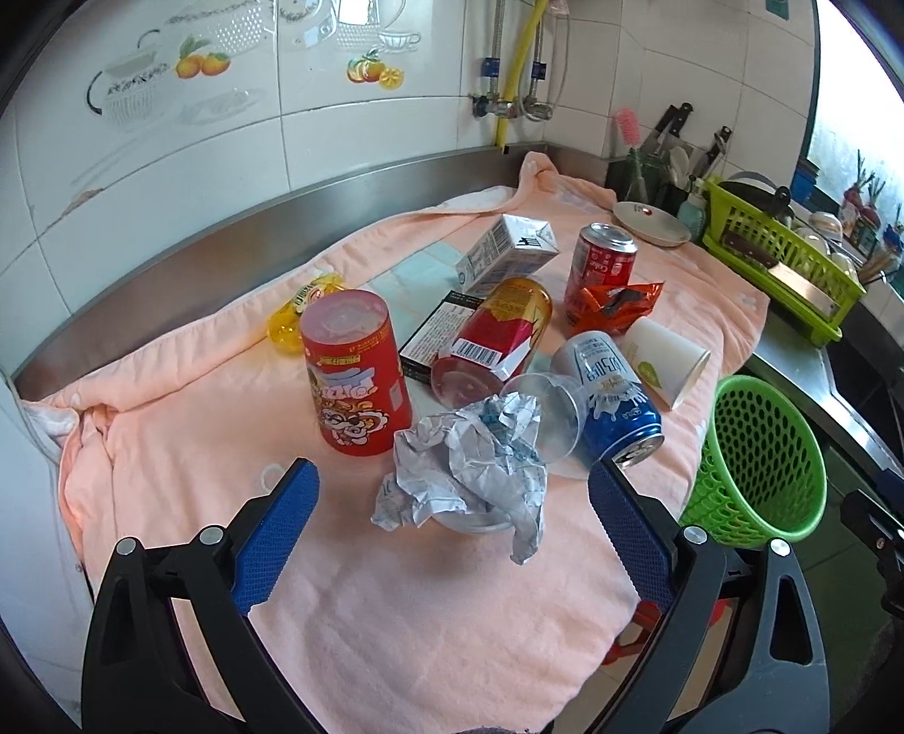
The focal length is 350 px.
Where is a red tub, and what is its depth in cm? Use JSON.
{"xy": [353, 376], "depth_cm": 20.0}
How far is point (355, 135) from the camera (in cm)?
39.6
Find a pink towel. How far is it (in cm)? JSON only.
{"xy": [396, 621], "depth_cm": 17.5}
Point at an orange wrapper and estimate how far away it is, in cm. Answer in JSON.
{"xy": [616, 305], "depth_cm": 31.3}
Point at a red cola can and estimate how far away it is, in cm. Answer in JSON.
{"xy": [602, 260], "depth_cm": 31.4}
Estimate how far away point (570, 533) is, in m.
0.223
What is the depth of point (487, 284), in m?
0.373
